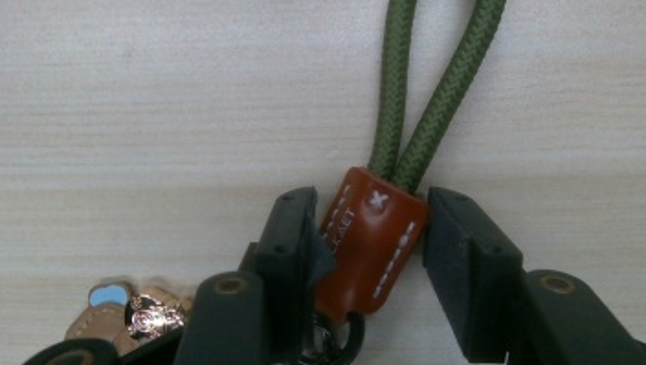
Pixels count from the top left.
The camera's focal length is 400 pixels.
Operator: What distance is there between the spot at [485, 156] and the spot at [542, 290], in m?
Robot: About 0.056 m, straight-line.
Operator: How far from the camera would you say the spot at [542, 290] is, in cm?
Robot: Maybe 6.3 cm.
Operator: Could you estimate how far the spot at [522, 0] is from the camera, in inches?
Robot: 4.1 in or so.
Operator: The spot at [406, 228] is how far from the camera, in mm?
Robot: 87 mm or so.
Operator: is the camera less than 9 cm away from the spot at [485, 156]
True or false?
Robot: false
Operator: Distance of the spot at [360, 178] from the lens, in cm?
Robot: 8.7 cm from the camera.
